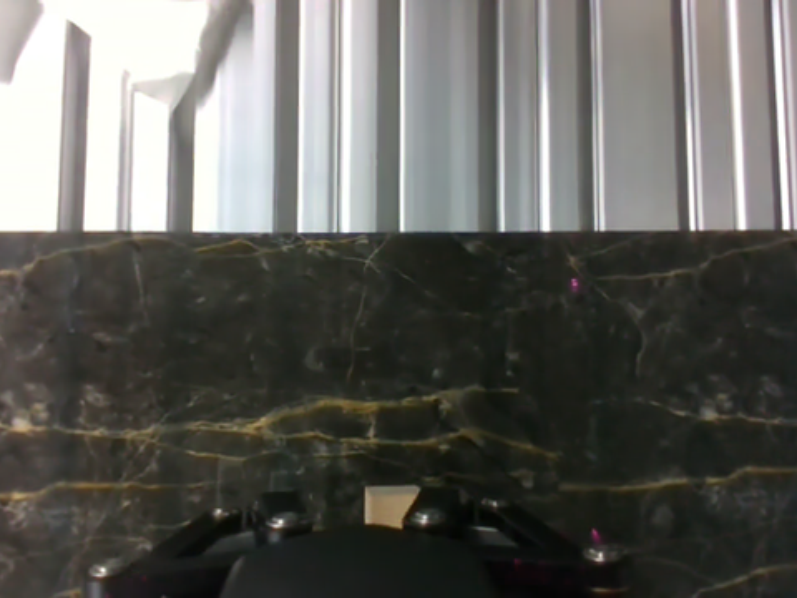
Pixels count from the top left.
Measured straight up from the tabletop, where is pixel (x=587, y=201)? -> Its height is 0.0 in.
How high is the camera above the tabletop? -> It's 11.1 in up.
